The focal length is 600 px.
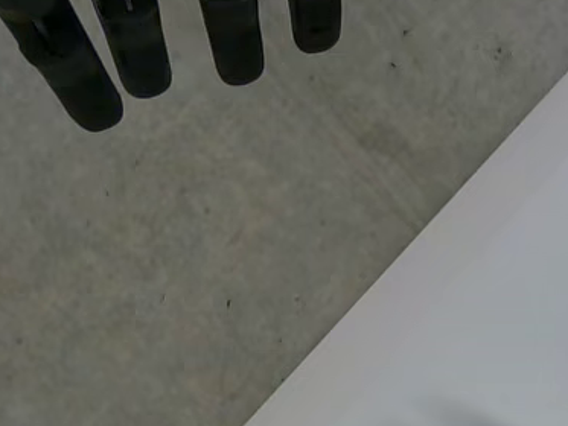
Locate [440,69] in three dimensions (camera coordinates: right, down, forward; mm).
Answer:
(176, -160, 675)

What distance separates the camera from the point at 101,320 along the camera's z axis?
1.921 feet

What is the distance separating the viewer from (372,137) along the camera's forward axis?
2.144ft

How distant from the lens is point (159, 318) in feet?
1.957

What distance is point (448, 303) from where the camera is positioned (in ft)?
1.509

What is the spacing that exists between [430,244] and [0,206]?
16.25 inches

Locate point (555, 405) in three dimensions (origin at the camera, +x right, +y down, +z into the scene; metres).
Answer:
(0.134, 0.095, 0.279)

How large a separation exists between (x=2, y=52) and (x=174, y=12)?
0.161m

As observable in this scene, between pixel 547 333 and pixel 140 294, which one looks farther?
pixel 140 294

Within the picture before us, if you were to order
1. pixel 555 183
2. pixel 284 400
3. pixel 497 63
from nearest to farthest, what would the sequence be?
pixel 555 183 → pixel 284 400 → pixel 497 63

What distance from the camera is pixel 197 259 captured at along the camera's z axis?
1.994 ft

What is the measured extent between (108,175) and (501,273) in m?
0.375

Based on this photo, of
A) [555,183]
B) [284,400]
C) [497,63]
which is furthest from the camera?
[497,63]

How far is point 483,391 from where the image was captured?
0.333m

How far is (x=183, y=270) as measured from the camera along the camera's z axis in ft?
1.982

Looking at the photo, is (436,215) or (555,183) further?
(436,215)

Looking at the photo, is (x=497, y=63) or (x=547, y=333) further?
(x=497, y=63)

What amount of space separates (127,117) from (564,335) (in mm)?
446

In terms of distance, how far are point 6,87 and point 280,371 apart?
0.378m

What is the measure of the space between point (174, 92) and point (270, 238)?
0.172 m

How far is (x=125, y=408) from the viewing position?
58.5 centimetres

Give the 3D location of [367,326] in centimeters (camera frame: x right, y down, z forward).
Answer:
(7.9, 10.8, 55.5)

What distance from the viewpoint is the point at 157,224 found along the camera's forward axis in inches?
23.67
